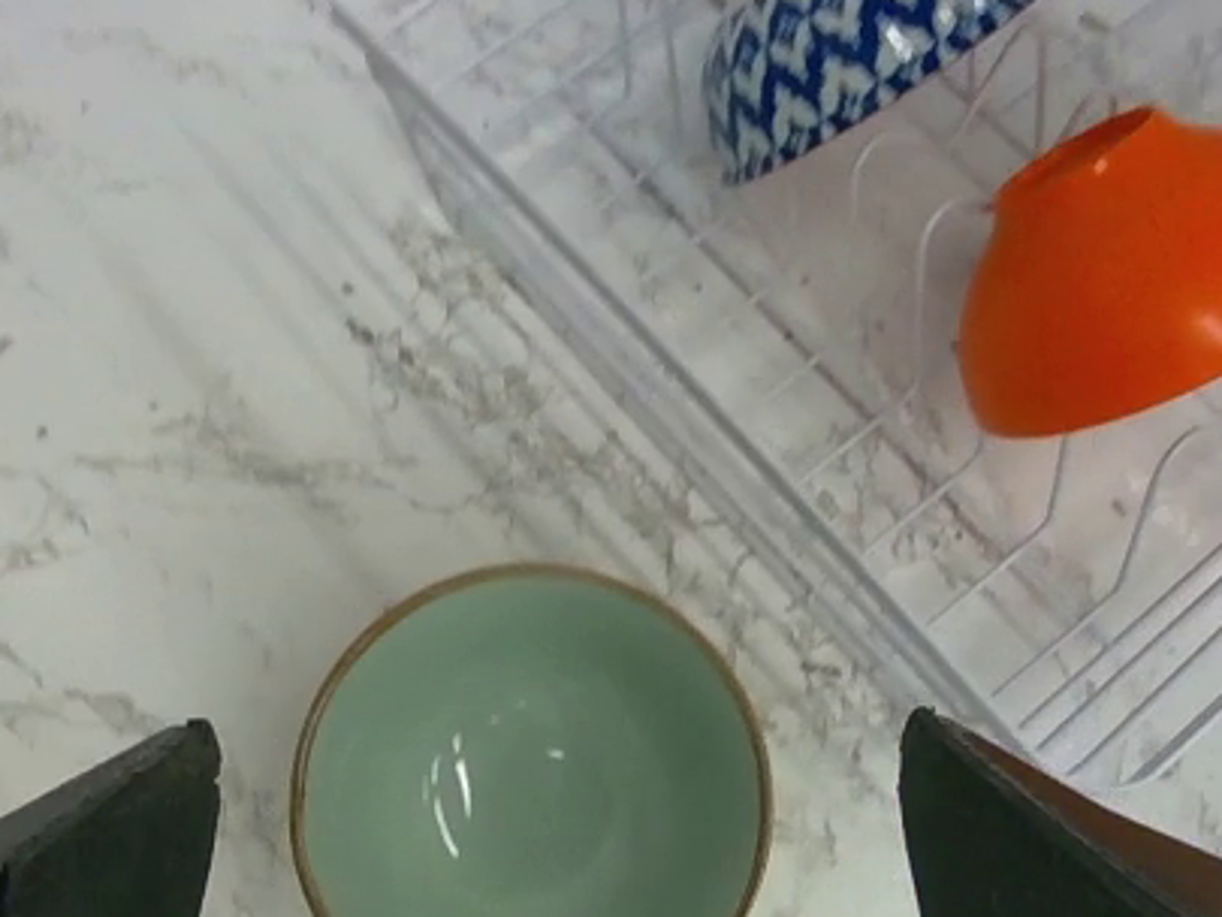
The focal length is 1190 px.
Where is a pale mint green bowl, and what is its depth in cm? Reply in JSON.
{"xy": [535, 797], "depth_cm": 34.1}
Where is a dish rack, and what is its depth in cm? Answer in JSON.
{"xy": [1078, 592], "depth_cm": 39.5}
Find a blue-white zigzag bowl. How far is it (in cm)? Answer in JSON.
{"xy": [825, 49], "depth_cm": 32.4}
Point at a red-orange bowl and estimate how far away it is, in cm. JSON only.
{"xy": [1160, 248], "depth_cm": 29.4}
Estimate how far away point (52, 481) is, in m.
0.406
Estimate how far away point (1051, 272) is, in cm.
31.0
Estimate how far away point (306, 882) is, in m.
0.287
